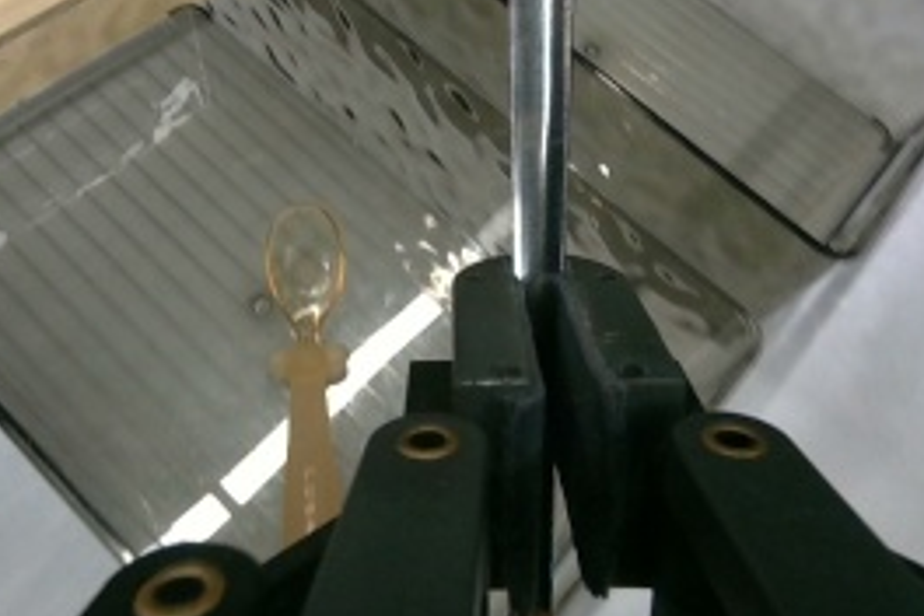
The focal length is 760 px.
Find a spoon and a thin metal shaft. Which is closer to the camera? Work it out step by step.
Spoon: pixel (306, 239), depth ≈ 28.3 cm
Thin metal shaft: pixel (540, 246), depth ≈ 8.9 cm
Depths: 8.9 < 28.3
Answer: thin metal shaft
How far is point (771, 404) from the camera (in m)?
0.283
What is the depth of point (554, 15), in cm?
8.7
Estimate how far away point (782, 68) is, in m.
0.358
